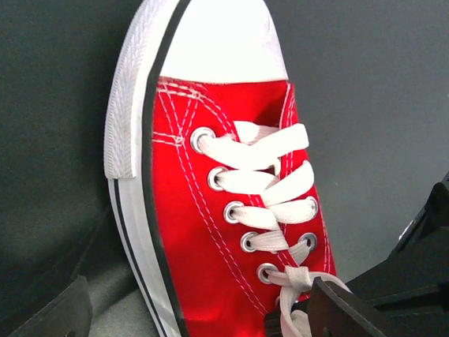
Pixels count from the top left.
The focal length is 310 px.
<question>If the image were rotated by two quarter turns, would the knot sit on the left or right?</question>
<answer>left</answer>
<question>Is it wrong to say that the knot sits left of the shoe from the camera's point of view?</question>
<answer>yes</answer>
<question>Does a band rising from the image's bottom edge touch the knot before it touches the shoe?</question>
<answer>yes</answer>
